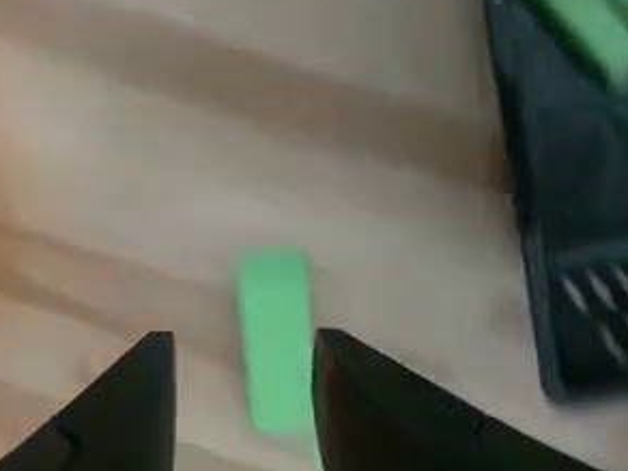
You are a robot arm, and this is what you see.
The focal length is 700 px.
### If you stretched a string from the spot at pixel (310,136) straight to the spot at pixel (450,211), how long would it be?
0.05 m.

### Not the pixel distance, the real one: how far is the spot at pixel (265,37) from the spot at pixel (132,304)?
0.09 m.

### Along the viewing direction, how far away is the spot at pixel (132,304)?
0.22 m.

